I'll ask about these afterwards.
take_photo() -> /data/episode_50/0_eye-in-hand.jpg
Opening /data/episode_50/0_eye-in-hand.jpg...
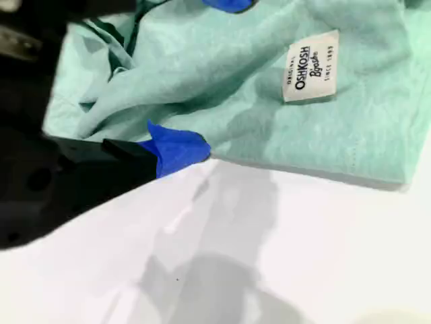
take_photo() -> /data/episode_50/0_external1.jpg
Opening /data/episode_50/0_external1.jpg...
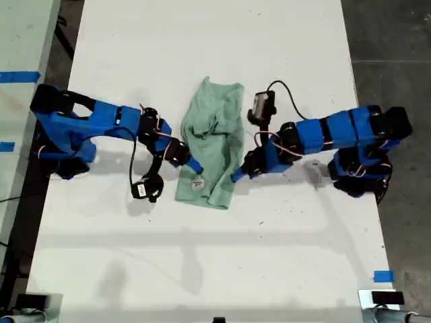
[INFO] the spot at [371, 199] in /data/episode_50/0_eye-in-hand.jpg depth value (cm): 9.4
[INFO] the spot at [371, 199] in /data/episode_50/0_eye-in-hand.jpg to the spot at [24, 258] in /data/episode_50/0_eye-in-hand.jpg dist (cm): 21.8
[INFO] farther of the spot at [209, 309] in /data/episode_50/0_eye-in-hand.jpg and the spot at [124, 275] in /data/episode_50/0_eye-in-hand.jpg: spot at [124, 275] in /data/episode_50/0_eye-in-hand.jpg
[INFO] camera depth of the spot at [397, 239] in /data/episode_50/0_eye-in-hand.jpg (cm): 8.7
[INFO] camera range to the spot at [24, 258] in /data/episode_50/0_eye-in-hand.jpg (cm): 18.5
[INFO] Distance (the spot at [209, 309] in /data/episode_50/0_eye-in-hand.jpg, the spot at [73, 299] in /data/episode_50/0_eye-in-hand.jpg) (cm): 8.9
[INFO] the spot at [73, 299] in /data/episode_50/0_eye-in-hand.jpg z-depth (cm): 14.6
